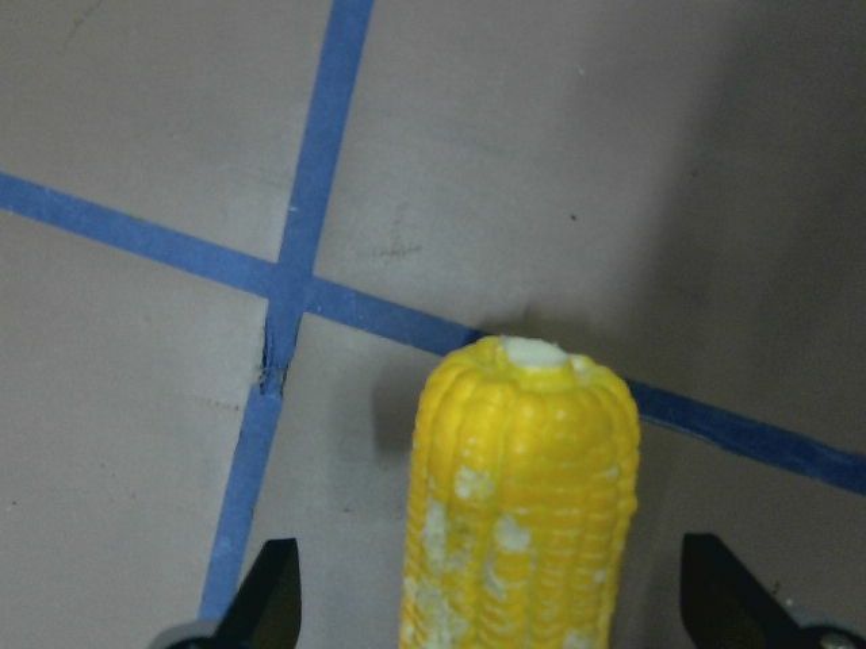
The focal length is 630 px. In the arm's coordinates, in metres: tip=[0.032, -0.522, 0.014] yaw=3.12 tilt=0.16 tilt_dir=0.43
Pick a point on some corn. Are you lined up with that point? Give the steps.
Corn: at (524, 446)
Where the gripper would land: (485, 551)
Error right in the picture ≈ 0.010 m
Error up in the picture ≈ 0.041 m
Picture right, in the arm's axes = (cos(yaw), sin(yaw)) = (cos(3.12), sin(3.12)) = (-1.000, 0.022)
Picture up, in the arm's axes = (-sin(yaw), cos(yaw)) = (-0.022, -1.000)
Move = error right × picture right + error up × picture up = 0.010 × (-1.000, 0.022) + 0.041 × (-0.022, -1.000) = (-0.011, -0.041) m
Target = tip + move = (0.032, -0.522) + (-0.011, -0.041) = (0.021, -0.563) m
Distance to move = √((-0.011)² + (-0.041)²) = 0.042 m
Lined up (within 0.02 m)? 0.042 ≥ 0.02, so no
